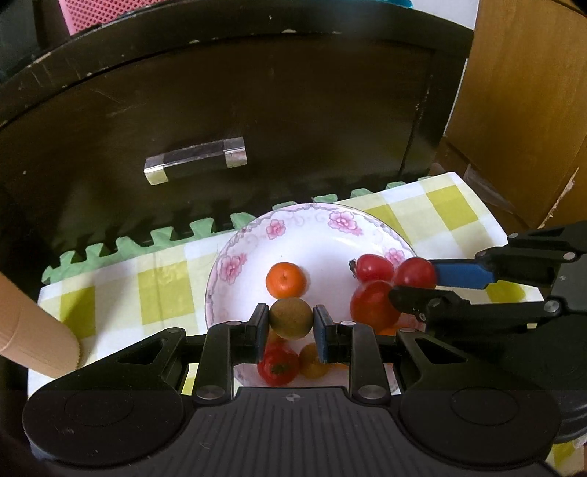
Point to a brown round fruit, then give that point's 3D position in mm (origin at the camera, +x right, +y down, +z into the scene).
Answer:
[291,318], at (-1, 38, 144)

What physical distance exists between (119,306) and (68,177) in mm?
137

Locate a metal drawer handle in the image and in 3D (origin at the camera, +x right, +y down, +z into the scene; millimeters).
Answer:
(194, 159), at (-82, -74, 210)

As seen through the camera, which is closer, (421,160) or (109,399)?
(109,399)

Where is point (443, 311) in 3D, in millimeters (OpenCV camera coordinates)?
(70, 30, 112)

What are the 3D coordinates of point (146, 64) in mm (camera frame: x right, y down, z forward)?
(-107, -135, 146)

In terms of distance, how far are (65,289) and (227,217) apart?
21.2cm

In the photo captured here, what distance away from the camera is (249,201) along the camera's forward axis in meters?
0.287

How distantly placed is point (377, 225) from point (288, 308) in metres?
0.136

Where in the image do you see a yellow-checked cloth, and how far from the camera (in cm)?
(446, 216), 28.7 cm

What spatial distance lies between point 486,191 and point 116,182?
34.27 inches

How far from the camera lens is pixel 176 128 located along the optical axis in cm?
19.8

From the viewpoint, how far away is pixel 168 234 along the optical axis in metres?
0.274

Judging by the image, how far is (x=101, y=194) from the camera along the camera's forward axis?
22.0 centimetres

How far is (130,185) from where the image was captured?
225 millimetres

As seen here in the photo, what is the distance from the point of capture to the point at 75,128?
15.9 centimetres

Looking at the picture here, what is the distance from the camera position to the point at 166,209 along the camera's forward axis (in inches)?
10.30

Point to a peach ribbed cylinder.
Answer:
[33, 330]

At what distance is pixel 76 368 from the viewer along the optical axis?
0.180m

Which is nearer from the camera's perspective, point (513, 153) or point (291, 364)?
point (291, 364)

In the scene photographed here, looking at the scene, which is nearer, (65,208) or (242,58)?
(242,58)
